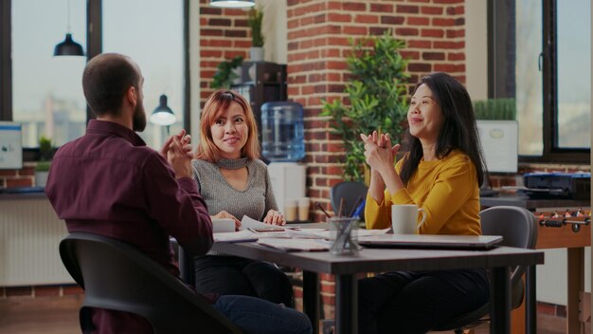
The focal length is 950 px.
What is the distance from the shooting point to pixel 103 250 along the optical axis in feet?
7.97

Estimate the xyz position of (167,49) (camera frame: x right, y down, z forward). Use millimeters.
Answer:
(-997, -902, 7316)

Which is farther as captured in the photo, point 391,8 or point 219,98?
point 391,8

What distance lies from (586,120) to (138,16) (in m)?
3.38

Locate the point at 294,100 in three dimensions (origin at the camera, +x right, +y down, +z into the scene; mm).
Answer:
(-16, -464, 6594)

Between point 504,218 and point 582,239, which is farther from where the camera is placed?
point 582,239

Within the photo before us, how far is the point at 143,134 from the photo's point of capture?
722cm

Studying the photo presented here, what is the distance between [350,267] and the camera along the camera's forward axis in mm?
2352

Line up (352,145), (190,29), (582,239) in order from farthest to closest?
(190,29), (352,145), (582,239)

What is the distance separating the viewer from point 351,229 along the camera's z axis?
8.20 ft

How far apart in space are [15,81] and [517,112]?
357 centimetres

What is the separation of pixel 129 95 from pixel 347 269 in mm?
786

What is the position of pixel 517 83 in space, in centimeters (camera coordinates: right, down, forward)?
(149, -56, 638)

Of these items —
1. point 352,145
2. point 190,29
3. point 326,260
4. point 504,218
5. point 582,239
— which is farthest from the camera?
point 190,29

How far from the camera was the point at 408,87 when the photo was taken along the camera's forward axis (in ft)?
21.0

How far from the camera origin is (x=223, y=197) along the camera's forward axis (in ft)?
12.0

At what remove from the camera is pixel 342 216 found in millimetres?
2607

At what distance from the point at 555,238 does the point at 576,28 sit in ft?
6.48

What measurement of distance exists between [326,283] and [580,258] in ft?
6.86

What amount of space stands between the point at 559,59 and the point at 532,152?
2.07ft

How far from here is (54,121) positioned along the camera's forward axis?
23.0ft

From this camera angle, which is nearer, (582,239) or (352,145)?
(582,239)

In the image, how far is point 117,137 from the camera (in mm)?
2564
